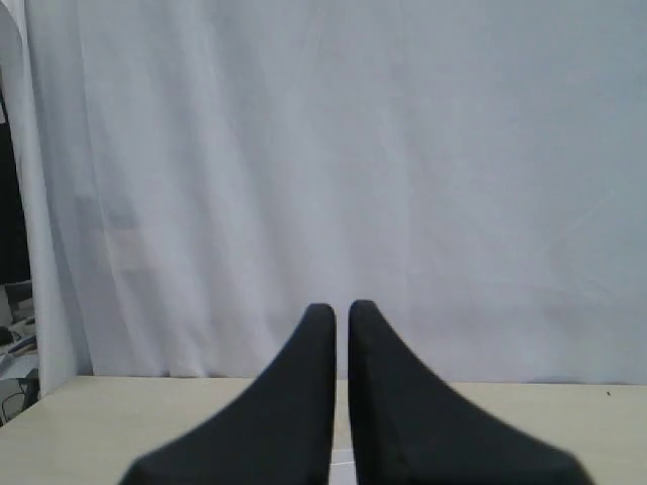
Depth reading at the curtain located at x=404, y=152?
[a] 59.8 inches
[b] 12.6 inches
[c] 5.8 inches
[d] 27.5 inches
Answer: [d]
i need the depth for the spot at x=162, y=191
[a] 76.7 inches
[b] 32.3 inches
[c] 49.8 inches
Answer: [b]
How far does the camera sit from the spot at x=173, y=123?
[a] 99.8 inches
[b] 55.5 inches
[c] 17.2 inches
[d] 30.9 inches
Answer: [d]
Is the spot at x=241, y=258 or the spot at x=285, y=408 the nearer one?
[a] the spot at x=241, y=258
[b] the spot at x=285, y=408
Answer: [b]
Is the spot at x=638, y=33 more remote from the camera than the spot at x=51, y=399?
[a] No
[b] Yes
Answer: [a]
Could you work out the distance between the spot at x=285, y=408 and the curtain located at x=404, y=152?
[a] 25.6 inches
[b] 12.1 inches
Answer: [a]
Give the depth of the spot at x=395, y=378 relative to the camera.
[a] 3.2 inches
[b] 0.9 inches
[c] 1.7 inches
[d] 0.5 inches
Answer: [a]
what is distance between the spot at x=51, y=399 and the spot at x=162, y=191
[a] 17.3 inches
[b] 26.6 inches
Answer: [a]
